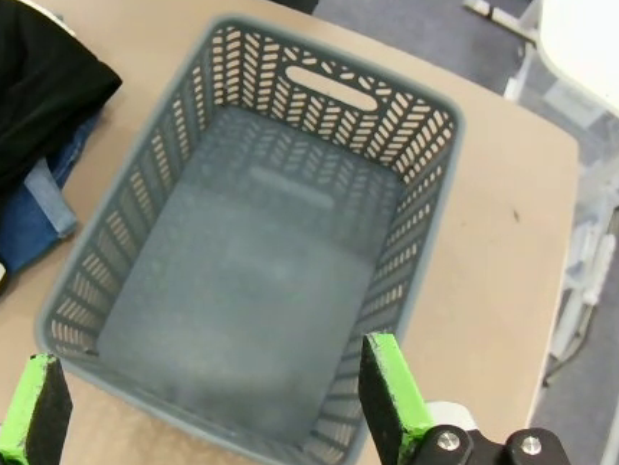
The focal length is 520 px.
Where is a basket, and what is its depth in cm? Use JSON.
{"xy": [261, 232], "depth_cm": 47.2}
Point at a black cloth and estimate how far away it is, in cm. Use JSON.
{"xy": [41, 82], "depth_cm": 42.0}
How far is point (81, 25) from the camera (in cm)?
55.2
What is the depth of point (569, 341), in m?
1.342
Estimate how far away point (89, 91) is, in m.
0.446
